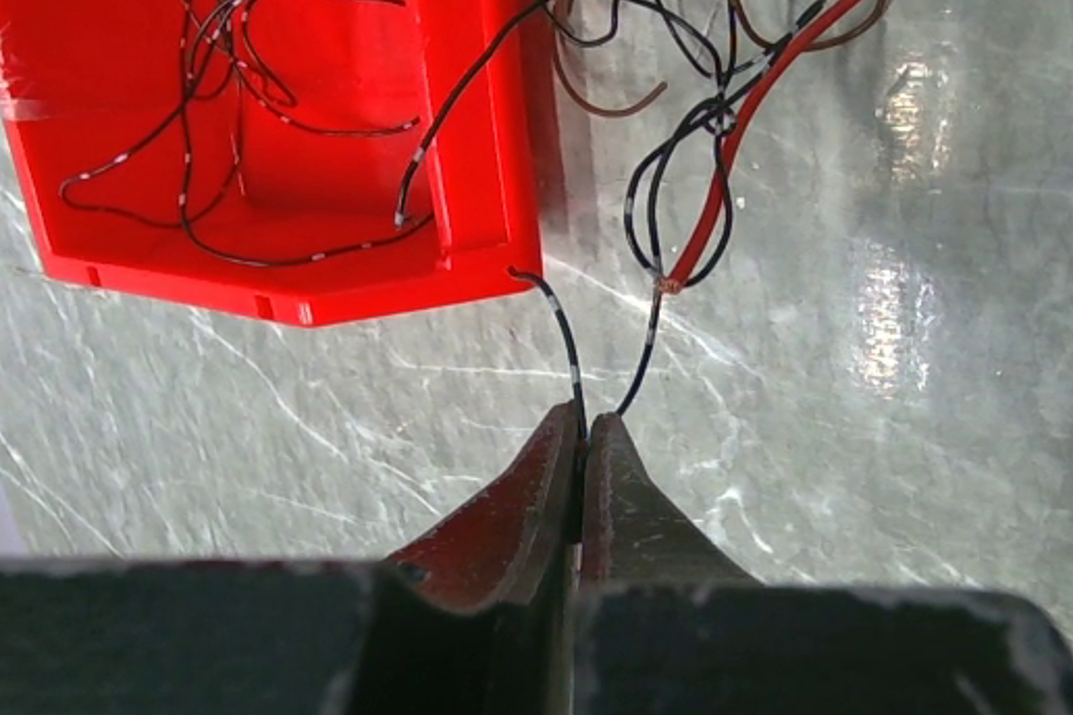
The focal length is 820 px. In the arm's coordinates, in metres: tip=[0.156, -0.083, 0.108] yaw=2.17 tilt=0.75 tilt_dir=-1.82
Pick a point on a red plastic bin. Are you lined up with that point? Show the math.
Red plastic bin: at (77, 15)
Where the gripper would land, going straight down: (791, 295)
Gap right in the image: about -0.237 m
Gap up in the image: about 0.076 m
Image right, in the arm's axes = (cos(yaw), sin(yaw)) = (cos(2.17), sin(2.17)) = (-0.564, 0.826)
Image up, in the arm's axes = (-sin(yaw), cos(yaw)) = (-0.826, -0.564)
Move = gap right * image right + gap up * image up = -0.237 * (-0.564, 0.826) + 0.076 * (-0.826, -0.564) = (0.071, -0.239) m
New position = tip + move = (0.156, -0.083) + (0.071, -0.239) = (0.227, -0.322) m
Distance to move = sqrt(0.071^2 + (-0.239)^2) = 0.249 m
Lined up (within 0.02 m)? 0.249 >= 0.02, so no
